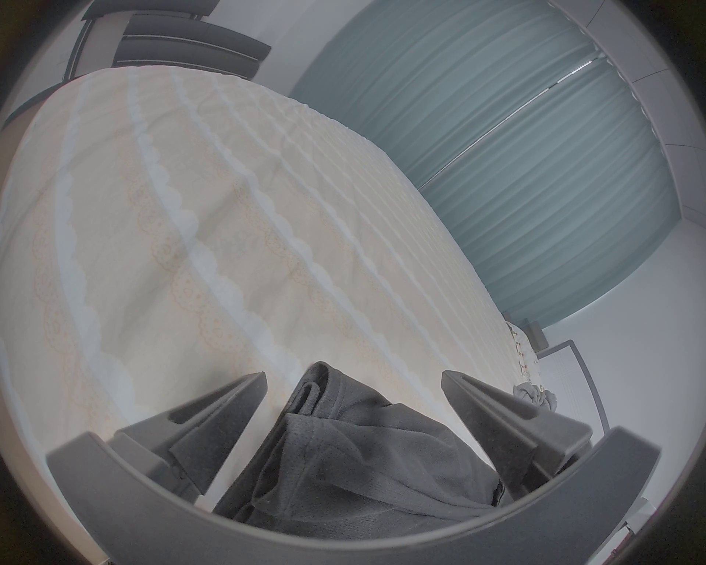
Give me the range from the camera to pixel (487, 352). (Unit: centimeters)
~43.4 centimeters
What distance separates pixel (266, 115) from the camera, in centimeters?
~24.9 centimeters
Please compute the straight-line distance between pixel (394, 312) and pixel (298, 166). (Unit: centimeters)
~22.8 centimeters
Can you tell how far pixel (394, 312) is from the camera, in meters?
~0.213 meters
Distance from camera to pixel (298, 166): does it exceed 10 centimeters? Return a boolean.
True
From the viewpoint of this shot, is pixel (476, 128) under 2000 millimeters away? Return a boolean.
True
